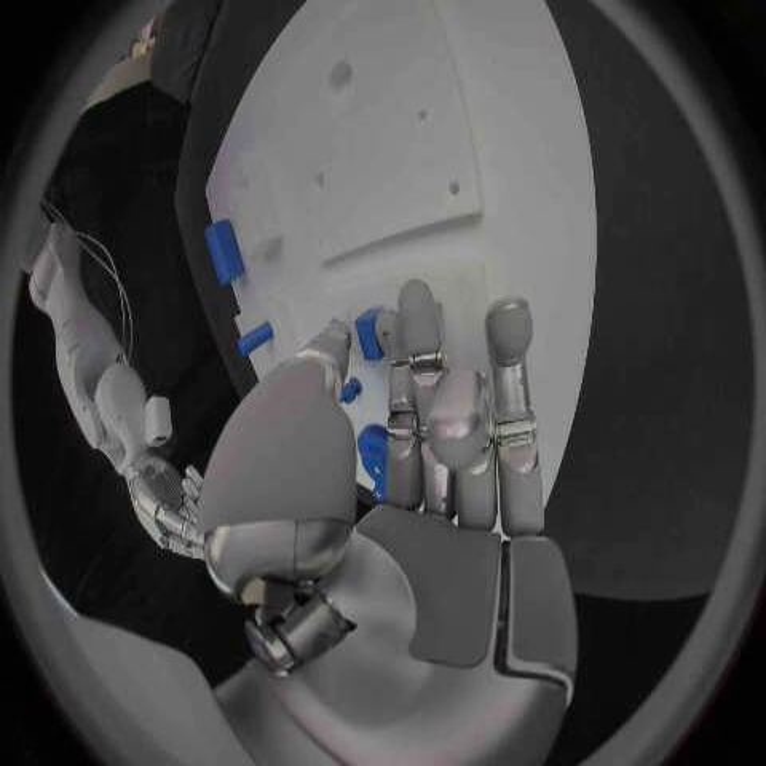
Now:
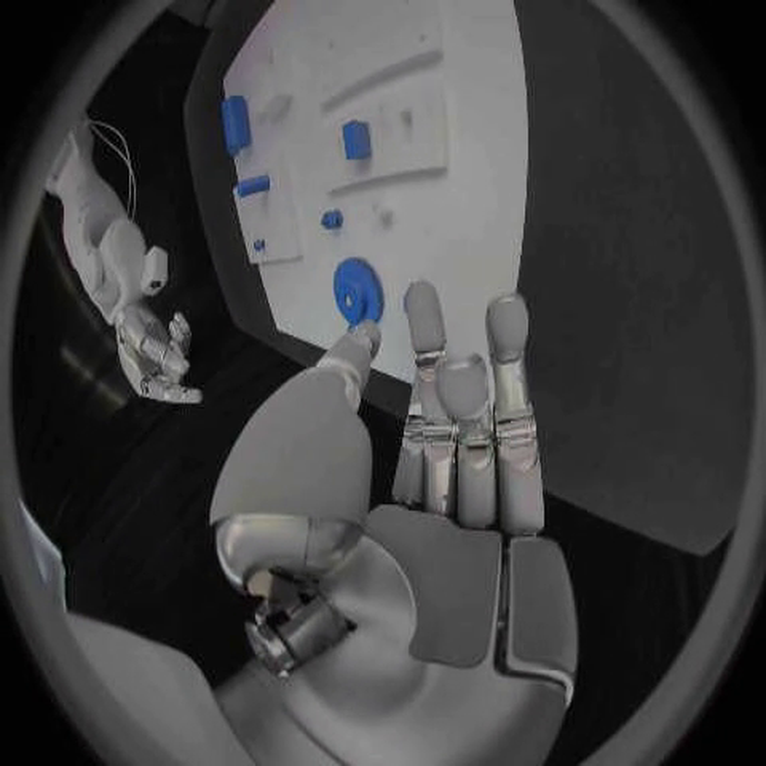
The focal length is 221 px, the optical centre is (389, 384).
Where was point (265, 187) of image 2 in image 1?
[268, 337]
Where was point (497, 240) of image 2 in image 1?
[541, 439]
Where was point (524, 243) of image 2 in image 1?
[569, 437]
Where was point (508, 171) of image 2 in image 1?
[562, 375]
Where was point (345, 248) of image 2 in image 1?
[368, 413]
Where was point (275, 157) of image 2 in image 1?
[274, 305]
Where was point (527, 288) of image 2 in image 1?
[568, 471]
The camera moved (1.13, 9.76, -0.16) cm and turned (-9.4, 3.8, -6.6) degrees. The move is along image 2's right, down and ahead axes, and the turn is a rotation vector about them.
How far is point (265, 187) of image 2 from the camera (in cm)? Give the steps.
Same point in image 1: (268, 337)
Lens distortion: too large to triangulate
Estimated depth ≈ 19.6 cm
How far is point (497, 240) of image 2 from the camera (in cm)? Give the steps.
Same point in image 1: (541, 439)
Lens distortion: too large to triangulate
Estimated depth ≈ 13.0 cm
